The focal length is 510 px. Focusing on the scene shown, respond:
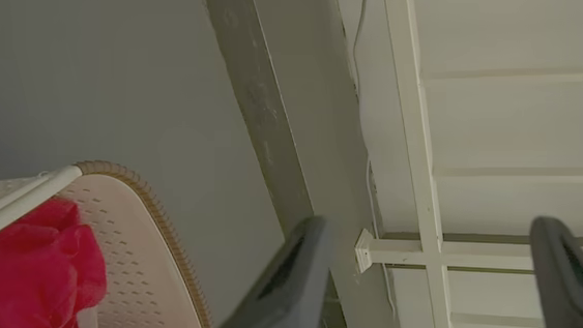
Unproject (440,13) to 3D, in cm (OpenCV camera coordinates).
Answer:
(29.6, -30.4, 99.7)

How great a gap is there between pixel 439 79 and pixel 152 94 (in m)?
0.44

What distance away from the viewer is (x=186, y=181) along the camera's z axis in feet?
2.35

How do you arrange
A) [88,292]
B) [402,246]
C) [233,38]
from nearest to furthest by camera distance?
[88,292]
[233,38]
[402,246]

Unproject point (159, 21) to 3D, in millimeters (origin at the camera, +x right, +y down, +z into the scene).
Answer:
(-155, -173, 680)

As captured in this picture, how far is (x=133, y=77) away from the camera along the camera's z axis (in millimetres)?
642

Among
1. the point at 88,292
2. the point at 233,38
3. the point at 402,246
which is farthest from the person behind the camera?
the point at 402,246

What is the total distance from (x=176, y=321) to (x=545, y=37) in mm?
838

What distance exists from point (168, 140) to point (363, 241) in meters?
0.52

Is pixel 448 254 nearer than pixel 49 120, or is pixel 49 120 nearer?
pixel 49 120

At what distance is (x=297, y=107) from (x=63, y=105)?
1.185 feet

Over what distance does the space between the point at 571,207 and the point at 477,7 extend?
1.636 feet

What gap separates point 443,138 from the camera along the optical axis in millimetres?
1124

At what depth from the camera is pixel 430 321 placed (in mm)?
1315

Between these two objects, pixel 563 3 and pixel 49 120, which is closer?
pixel 49 120

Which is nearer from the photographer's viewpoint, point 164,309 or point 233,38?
point 164,309

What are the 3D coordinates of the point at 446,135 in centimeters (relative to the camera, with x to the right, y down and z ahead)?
(35.1, -7.0, 112.1)

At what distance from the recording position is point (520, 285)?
117.9 cm

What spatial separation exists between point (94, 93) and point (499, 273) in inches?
39.00

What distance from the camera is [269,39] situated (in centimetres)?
76.6

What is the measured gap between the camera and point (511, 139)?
106.4 cm

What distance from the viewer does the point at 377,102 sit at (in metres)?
1.11

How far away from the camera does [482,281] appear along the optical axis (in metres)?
1.21
